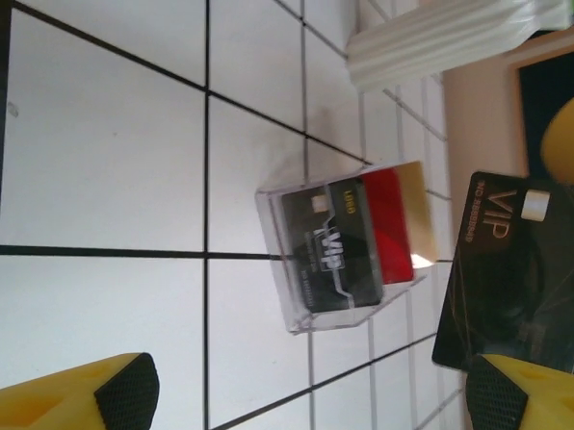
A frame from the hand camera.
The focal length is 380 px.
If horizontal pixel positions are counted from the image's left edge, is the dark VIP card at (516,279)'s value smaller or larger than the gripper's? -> larger
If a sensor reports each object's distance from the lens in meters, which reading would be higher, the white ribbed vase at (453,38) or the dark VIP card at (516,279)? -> the white ribbed vase
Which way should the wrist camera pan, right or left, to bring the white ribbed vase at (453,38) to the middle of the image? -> right
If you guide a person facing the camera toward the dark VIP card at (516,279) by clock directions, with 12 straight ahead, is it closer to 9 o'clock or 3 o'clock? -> 9 o'clock
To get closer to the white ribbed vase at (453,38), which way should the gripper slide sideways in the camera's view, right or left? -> right
